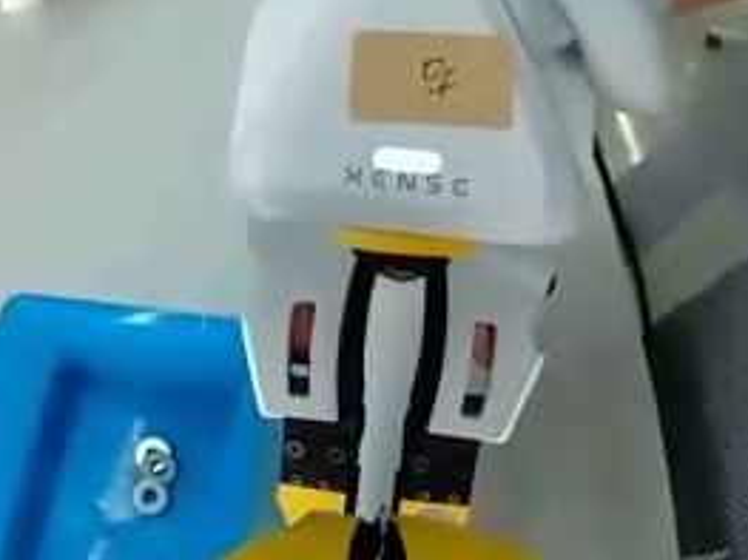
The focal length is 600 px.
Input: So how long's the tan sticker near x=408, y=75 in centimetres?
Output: approximately 2.5 centimetres
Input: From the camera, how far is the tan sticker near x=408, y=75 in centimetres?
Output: approximately 9.0 centimetres
